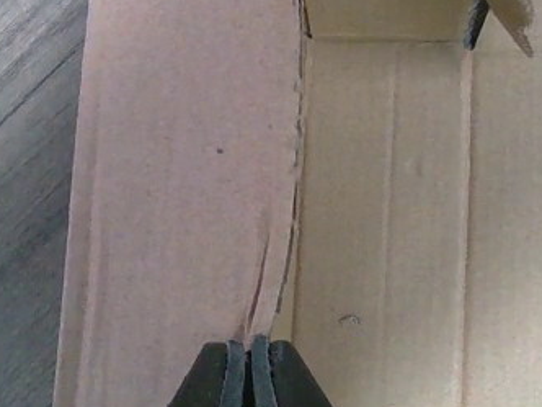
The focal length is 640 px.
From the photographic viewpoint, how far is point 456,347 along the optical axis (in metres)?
0.186

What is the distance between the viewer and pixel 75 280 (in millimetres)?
120

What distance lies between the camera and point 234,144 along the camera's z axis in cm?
10.9

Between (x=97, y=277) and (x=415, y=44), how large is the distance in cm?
11.9

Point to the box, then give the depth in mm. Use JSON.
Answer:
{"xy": [190, 157], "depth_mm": 111}

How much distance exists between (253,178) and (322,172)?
0.087 m

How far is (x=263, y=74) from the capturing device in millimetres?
109

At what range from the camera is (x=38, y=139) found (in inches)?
8.50

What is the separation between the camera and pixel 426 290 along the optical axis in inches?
7.37

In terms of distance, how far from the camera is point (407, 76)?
0.189 meters

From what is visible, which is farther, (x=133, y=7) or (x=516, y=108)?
(x=516, y=108)

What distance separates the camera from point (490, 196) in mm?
184

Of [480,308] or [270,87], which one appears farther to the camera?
[480,308]

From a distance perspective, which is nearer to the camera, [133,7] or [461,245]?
[133,7]

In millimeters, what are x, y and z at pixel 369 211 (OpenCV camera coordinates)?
(29, 2, 190)

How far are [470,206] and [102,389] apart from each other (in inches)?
4.56

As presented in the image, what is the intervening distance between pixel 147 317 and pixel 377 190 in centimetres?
9.7

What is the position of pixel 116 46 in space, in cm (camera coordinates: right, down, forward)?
(-2.9, -3.0, 11.9)
